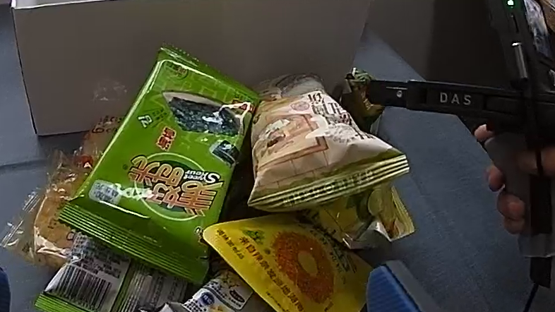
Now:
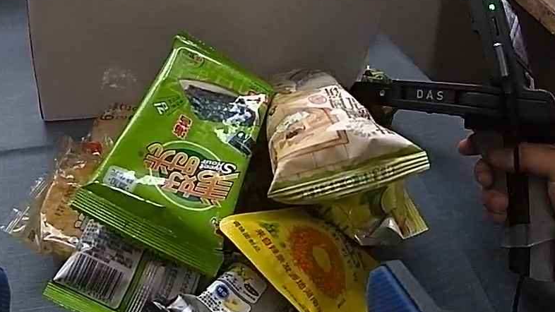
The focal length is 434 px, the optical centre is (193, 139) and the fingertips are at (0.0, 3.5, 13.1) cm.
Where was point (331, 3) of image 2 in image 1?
[317, 8]
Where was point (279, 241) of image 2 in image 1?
[264, 247]
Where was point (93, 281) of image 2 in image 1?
[83, 291]
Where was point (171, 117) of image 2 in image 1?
[155, 130]
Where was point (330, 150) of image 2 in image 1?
[309, 157]
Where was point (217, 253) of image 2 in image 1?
[202, 261]
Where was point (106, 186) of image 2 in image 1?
[92, 200]
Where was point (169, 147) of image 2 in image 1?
[153, 159]
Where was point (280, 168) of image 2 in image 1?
[260, 176]
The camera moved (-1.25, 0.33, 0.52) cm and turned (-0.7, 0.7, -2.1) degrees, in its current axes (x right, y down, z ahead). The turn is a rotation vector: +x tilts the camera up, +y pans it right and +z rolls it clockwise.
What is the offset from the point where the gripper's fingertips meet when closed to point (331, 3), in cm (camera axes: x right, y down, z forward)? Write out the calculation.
Same point in image 1: (317, 8)
Lens distortion: too large to triangulate
Depth ≈ 31.9 cm
Right of the camera ≈ 10.9 cm
Down from the camera ≈ -10.8 cm
From the fingertips = (right, down, depth) − fingertips = (10.9, -10.8, 31.9) − (0.0, 3.5, 13.1) = (10.9, -14.3, 18.8) cm
Would closing now pinch that exact spot? no
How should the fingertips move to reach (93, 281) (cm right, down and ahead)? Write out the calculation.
Same point in image 1: (83, 291)
Lens distortion: too large to triangulate
Depth ≈ 20.0 cm
Right of the camera ≈ -4.8 cm
Down from the camera ≈ 6.9 cm
From the fingertips = (right, down, depth) − fingertips = (-4.8, 6.9, 20.0) − (0.0, 3.5, 13.1) = (-4.8, 3.4, 6.9) cm
Would closing now pinch that exact spot? no
